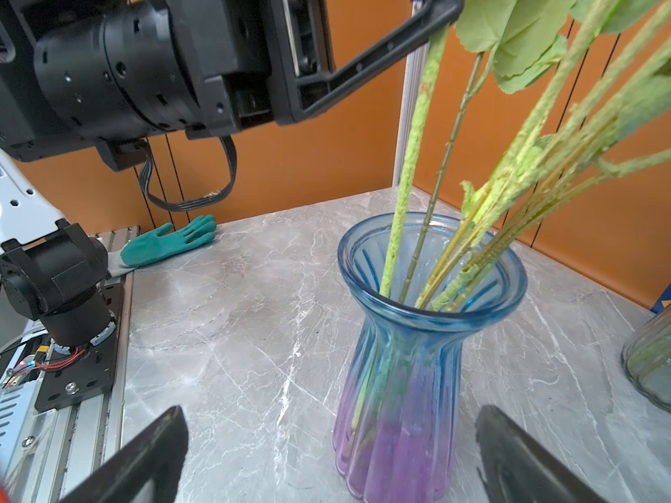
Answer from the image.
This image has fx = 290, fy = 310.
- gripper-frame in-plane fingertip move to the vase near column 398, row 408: 4.2 cm to the right and 8.2 cm down
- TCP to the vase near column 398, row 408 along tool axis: 6.7 cm
